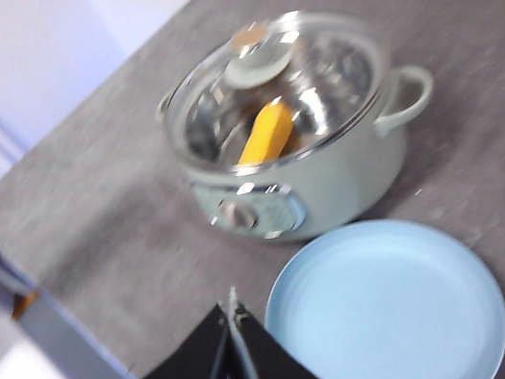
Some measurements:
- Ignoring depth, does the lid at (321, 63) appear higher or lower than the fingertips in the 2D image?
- higher
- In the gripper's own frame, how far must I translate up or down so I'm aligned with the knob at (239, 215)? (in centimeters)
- down by 7.0 centimeters
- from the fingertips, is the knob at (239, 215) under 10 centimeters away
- nope
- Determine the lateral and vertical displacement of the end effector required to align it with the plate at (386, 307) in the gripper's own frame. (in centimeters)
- right by 14.5 centimeters and down by 14.1 centimeters
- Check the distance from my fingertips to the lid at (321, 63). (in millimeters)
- 434 millimeters
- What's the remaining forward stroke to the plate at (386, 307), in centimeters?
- 23.4 centimeters
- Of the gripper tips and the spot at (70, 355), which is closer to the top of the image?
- the gripper tips
